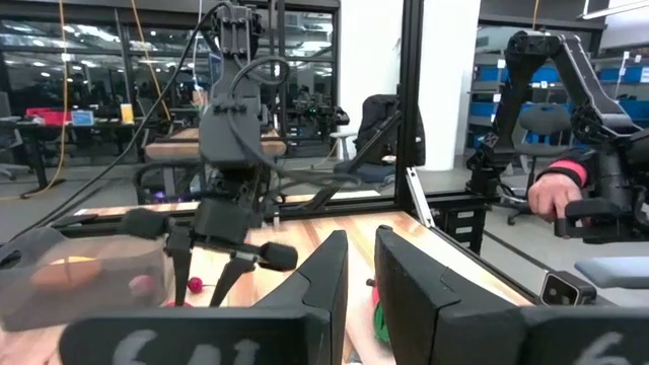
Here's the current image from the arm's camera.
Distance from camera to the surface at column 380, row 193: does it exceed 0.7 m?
yes

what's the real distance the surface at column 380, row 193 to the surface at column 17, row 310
0.73 m

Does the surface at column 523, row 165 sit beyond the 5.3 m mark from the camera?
no

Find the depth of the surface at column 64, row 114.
3.04 m

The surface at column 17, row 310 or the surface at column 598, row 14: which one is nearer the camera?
the surface at column 17, row 310

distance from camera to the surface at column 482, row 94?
4.30 m

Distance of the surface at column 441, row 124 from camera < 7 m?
yes

